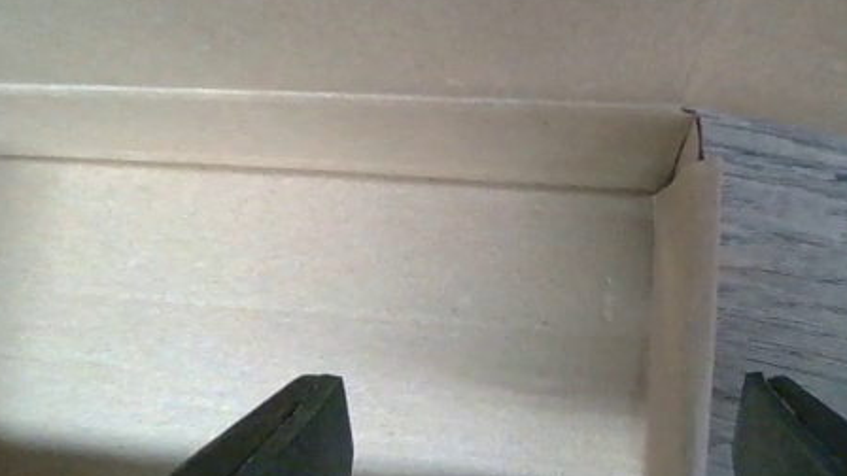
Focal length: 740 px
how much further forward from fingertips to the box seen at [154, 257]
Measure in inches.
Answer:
3.1 in.
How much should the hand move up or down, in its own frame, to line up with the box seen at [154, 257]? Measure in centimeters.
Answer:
2.8 cm down.
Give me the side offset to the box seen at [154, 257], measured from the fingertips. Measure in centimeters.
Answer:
9.6 cm left.
